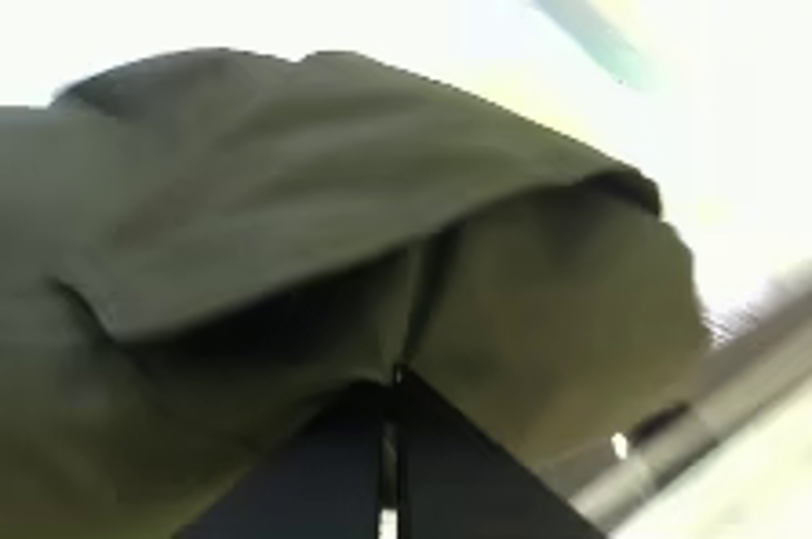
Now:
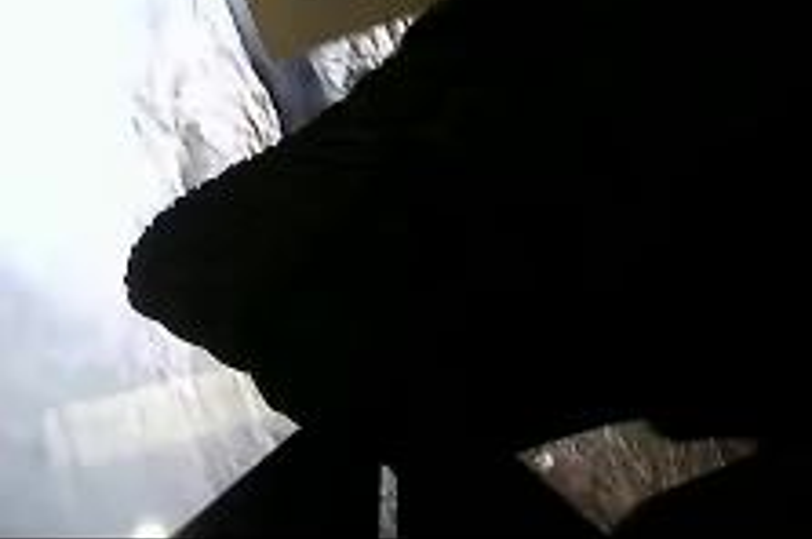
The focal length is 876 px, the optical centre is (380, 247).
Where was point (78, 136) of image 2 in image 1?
out of view
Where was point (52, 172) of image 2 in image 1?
out of view
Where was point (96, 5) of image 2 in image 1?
out of view
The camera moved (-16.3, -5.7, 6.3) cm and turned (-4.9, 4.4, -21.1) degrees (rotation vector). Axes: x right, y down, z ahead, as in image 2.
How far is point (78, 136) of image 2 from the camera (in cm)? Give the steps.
Same point in image 1: out of view, so can't triangulate
Estimated depth ≈ 25.3 cm
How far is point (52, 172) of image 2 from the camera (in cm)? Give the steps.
Same point in image 1: out of view, so can't triangulate
Estimated depth ≈ 25.3 cm
